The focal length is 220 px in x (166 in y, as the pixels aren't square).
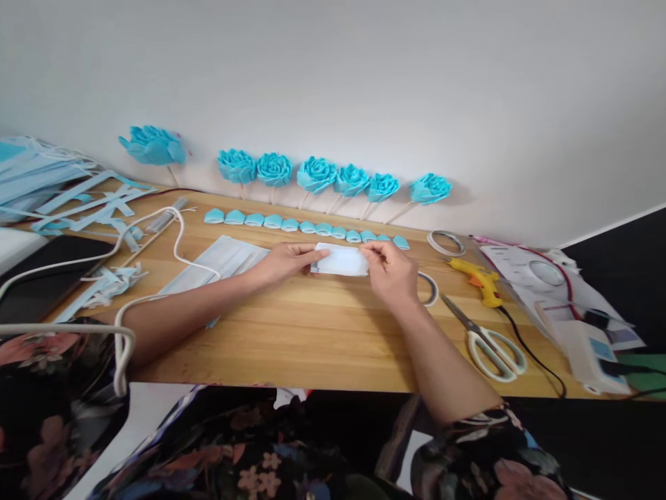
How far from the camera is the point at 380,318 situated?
1.131 ft

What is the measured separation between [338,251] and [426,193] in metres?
0.209

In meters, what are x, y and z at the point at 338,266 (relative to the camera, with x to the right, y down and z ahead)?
(0.008, 0.031, 0.319)

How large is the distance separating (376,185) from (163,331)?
39.9 cm

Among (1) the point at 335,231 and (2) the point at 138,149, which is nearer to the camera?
(2) the point at 138,149

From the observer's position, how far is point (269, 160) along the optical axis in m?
0.339

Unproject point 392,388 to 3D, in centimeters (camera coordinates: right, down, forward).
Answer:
(7.5, 23.3, 28.6)

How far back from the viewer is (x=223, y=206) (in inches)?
15.77

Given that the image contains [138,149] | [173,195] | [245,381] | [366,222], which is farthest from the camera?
[366,222]

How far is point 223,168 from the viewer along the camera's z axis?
32.4cm

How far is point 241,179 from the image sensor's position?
347mm

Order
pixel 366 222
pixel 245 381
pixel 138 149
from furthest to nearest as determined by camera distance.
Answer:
pixel 366 222 > pixel 138 149 > pixel 245 381

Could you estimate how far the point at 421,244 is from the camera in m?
0.505

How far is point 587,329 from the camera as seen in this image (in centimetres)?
42.2

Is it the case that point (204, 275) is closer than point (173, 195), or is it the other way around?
point (204, 275)

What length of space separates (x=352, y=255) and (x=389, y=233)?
0.207 m

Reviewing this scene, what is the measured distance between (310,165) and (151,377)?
1.334 feet

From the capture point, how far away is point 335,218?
486 millimetres

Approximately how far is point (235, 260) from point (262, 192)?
0.203m

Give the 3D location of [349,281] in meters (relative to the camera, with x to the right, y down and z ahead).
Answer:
(0.028, 0.071, 0.375)

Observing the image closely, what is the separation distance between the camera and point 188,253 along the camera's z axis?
32.5 centimetres

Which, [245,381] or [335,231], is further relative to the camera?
[335,231]

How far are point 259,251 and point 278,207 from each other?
154mm
